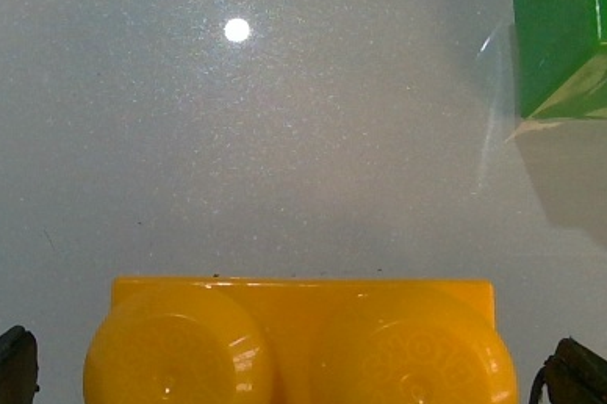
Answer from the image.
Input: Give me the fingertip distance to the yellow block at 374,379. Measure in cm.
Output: Around 2.8 centimeters, I'd say.
